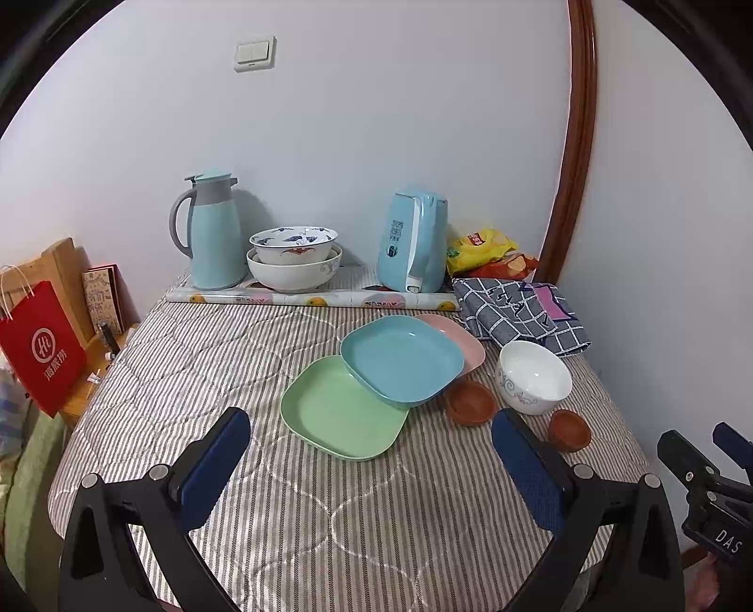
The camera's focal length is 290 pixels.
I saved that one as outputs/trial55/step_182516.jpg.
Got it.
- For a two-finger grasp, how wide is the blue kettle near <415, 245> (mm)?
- about 133 mm
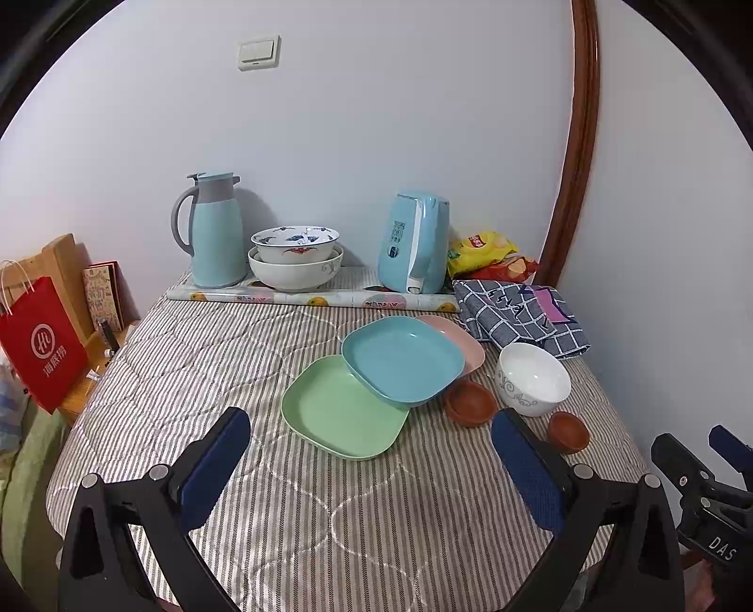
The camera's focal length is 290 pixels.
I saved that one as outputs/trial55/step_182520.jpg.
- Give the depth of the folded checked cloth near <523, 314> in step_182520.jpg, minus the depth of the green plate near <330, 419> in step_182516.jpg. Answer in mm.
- 180 mm
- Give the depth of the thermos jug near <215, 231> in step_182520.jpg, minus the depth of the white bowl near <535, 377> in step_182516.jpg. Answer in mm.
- 94 mm
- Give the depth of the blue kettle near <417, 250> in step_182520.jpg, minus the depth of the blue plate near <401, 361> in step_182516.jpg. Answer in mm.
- 101 mm
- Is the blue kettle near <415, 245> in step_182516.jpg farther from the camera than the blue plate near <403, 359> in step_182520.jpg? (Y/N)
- Y
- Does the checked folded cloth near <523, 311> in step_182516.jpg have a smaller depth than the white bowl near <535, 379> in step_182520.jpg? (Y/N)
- N
